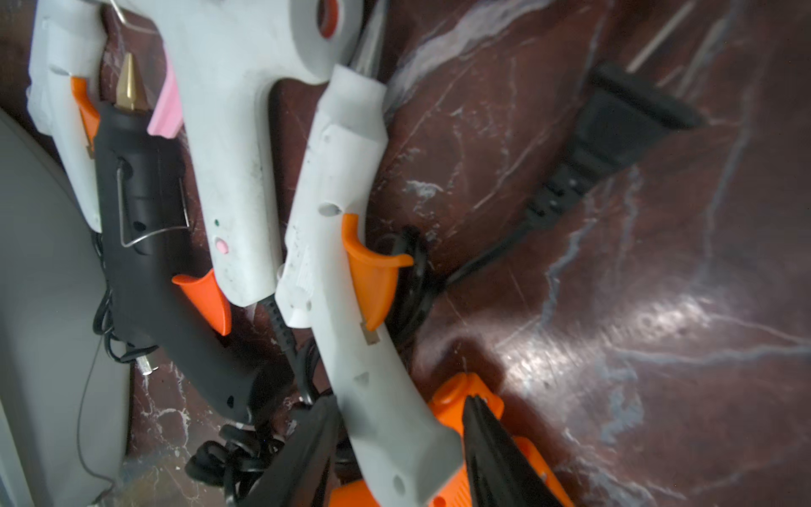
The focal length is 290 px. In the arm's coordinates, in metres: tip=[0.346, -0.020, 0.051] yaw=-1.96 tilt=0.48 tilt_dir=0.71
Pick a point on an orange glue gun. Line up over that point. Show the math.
Orange glue gun: pixel (456, 391)
Where the gripper would land: (400, 412)
Offset right in the image ≈ 0.012 m
Offset up in the image ≈ -0.008 m, after correcting for the viewing angle (in raw pixels, the point is above the landing spot)
Image right, in the arm's axes = (cos(yaw), sin(yaw)) = (cos(-1.96), sin(-1.96)) = (-0.379, -0.925)
Image up, in the arm's axes = (-sin(yaw), cos(yaw)) = (0.925, -0.379)
Move = offset right × image right + offset up × image up = 0.012 × (-0.379, -0.925) + (-0.008) × (0.925, -0.379) = (-0.012, -0.008) m
Goal = tip + move = (0.346, -0.020) + (-0.012, -0.008) = (0.334, -0.028) m
Distance to move = √((-0.012)² + (-0.008)²) = 0.014 m
Lined up before the move (within 0.02 m)? 0.014 < 0.02, so yes
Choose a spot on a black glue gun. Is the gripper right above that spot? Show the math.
Black glue gun: pixel (145, 245)
Where the gripper would land: (400, 412)
Offset right in the image ≈ -0.168 m
Offset up in the image ≈ 0.034 m
Image right, in the arm's axes = (cos(yaw), sin(yaw)) = (cos(-1.96), sin(-1.96)) = (-0.379, -0.925)
Image up, in the arm's axes = (-sin(yaw), cos(yaw)) = (0.925, -0.379)
Move = offset right × image right + offset up × image up = -0.168 × (-0.379, -0.925) + 0.034 × (0.925, -0.379) = (0.095, 0.143) m
Goal = tip + move = (0.346, -0.020) + (0.095, 0.143) = (0.441, 0.123) m
Distance to move = √(0.095² + 0.143²) = 0.172 m
Lined up (within 0.02 m)? 0.172 ≥ 0.02, so no
